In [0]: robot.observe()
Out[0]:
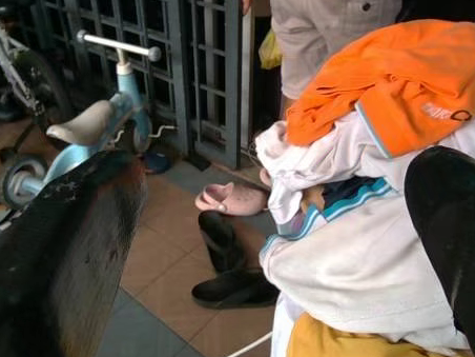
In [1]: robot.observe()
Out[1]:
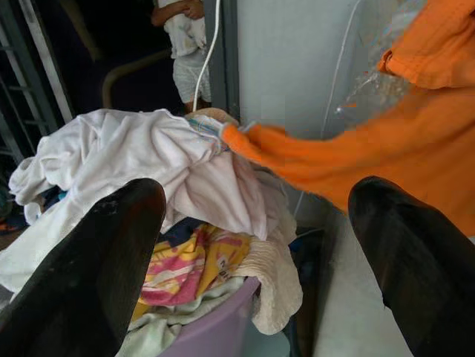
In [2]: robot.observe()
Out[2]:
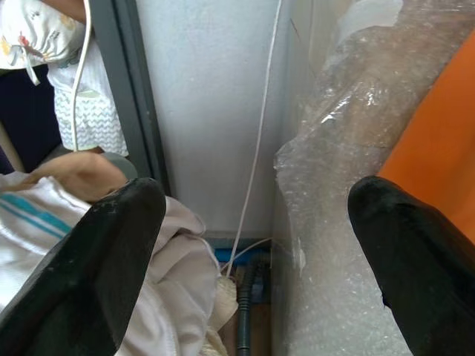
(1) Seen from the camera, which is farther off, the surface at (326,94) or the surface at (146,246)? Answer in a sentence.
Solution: Of the surface at (326,94) and the surface at (146,246), the one sitting further away is the surface at (326,94).
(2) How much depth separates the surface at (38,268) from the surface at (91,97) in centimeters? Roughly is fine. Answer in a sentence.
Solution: The front-to-back separation from the surface at (38,268) back to the surface at (91,97) is 71 centimetres.
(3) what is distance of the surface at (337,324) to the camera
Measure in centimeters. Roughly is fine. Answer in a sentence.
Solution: Seen from the camera, the surface at (337,324) lies at a depth of 27 centimetres.
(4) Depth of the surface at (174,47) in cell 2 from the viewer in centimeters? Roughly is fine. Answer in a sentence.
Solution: The distance from the camera to the surface at (174,47) in cell 2 is 72 centimetres.
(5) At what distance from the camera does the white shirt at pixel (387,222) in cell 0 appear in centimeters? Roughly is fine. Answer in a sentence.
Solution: Looking through the camera, the white shirt at pixel (387,222) in cell 0 is about 32 centimetres away.
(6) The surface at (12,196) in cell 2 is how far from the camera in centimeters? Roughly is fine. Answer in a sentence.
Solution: The surface at (12,196) in cell 2 lies at roughly 22 centimetres from the camera.
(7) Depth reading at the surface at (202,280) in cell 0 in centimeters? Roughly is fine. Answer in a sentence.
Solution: The surface at (202,280) in cell 0 appears at a camera distance of 112 centimetres.
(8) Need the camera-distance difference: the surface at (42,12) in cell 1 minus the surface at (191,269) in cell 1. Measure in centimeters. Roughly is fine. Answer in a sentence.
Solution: The depth gap between the surface at (191,269) in cell 1 and the farther surface at (42,12) in cell 1 is 73 centimetres.
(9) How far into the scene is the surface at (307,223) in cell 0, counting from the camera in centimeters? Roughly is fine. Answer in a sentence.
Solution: Relative to the camera, the surface at (307,223) in cell 0 sits at a depth of 41 centimetres.
